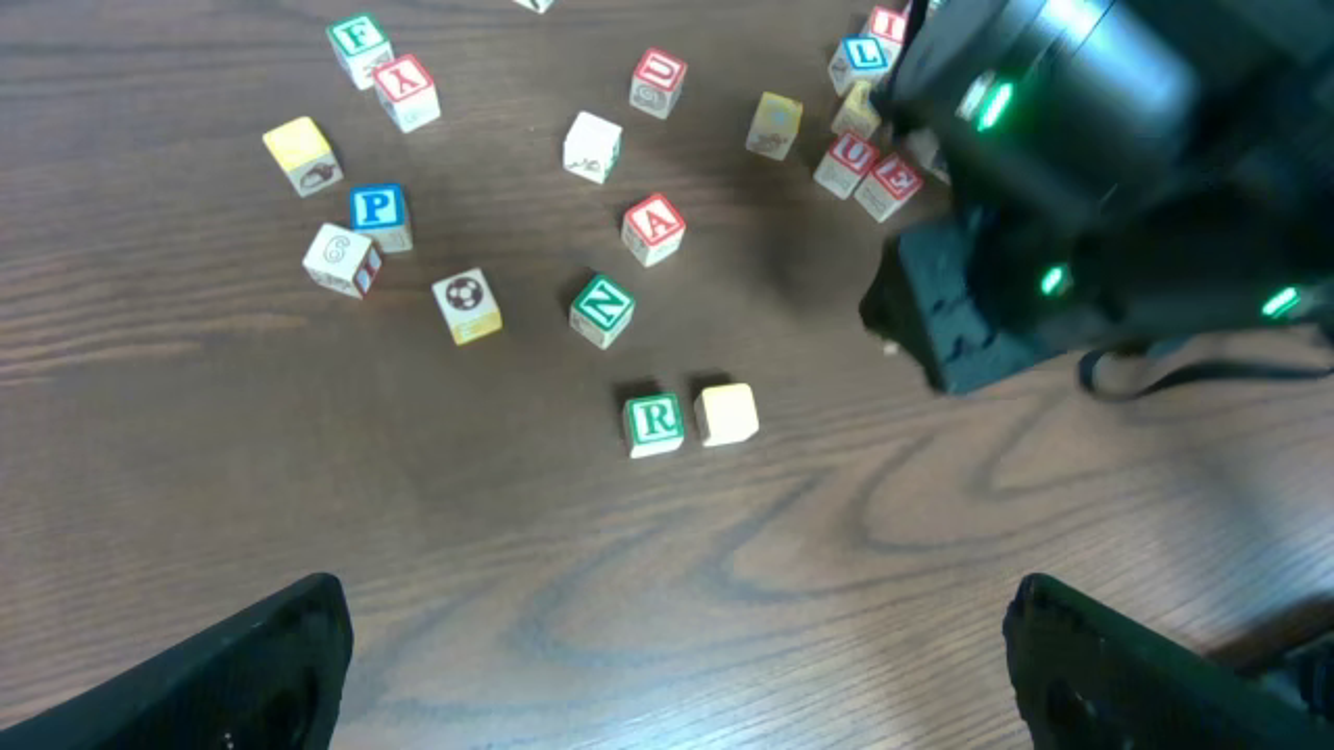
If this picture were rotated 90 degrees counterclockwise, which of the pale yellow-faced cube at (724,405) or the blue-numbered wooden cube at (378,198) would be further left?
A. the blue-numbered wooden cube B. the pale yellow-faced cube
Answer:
A.
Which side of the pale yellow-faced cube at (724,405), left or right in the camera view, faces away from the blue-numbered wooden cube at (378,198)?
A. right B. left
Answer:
A.
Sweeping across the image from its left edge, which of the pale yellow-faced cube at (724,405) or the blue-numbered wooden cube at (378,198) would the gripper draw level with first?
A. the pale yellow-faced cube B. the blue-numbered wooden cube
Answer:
B.
